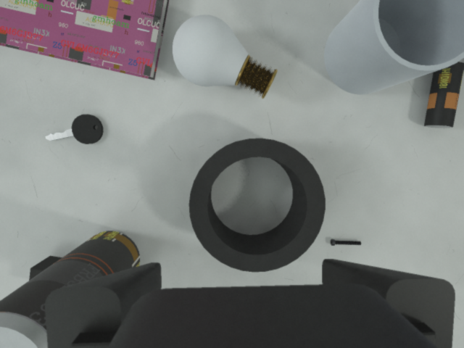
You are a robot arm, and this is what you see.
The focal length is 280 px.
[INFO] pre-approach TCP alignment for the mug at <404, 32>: 14.2 centimeters to the right; 16.3 centimeters up
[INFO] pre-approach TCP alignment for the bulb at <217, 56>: 1.4 centimeters to the left; 13.1 centimeters up
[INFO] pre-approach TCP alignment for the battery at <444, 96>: 17.6 centimeters to the right; 10.9 centimeters up
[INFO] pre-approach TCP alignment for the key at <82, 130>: 13.4 centimeters to the left; 8.2 centimeters up
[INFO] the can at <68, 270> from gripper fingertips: 11.5 centimeters
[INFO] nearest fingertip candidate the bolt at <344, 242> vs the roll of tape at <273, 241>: The roll of tape
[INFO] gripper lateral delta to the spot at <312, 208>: 5.8 centimeters to the right
